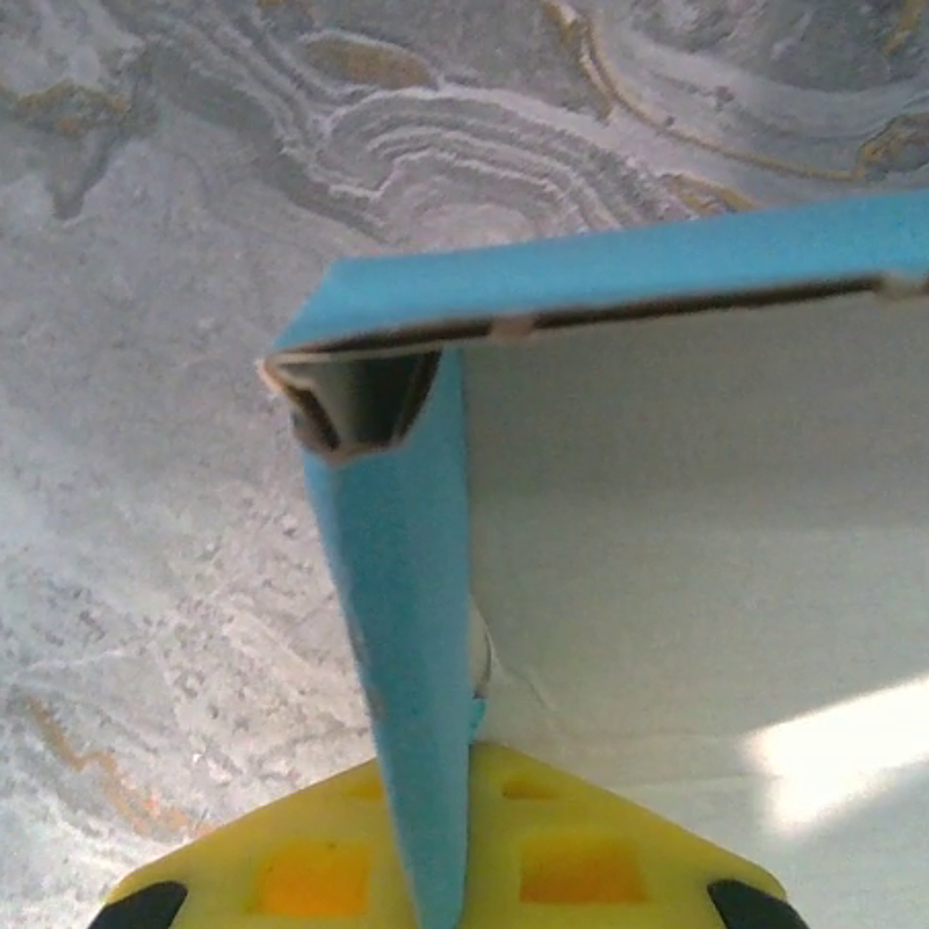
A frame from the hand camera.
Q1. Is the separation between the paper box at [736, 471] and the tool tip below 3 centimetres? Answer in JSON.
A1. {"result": false}

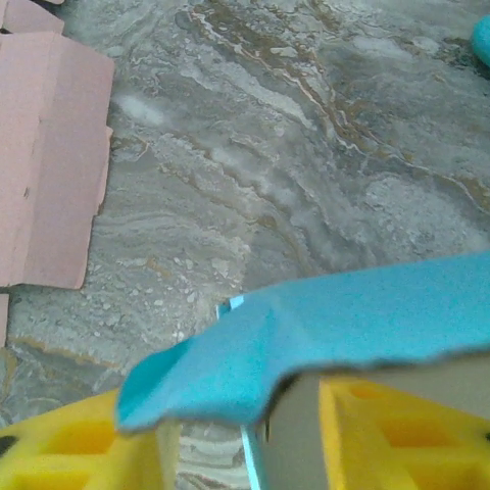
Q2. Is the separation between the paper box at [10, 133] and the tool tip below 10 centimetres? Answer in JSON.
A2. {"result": false}

